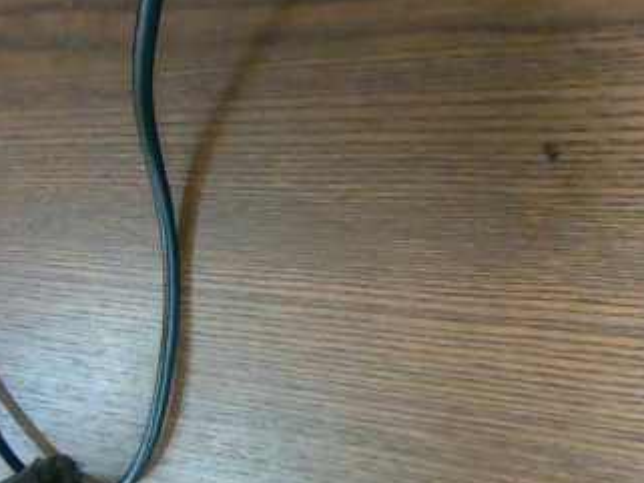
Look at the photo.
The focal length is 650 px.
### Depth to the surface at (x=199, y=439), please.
212 mm

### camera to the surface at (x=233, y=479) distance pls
210 mm

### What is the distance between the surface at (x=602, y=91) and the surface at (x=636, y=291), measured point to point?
46 mm

